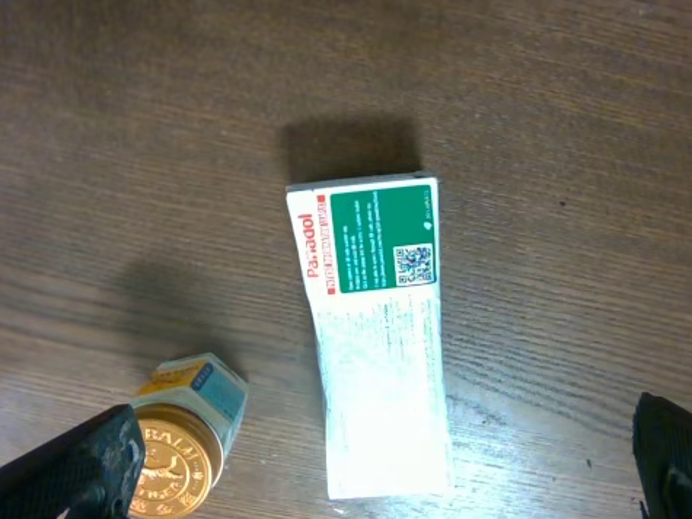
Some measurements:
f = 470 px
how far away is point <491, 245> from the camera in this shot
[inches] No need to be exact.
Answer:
7
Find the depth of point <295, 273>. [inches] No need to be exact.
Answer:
8
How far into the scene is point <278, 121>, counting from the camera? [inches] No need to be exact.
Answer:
7
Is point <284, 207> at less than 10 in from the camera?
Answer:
Yes.
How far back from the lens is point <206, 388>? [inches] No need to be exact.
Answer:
7
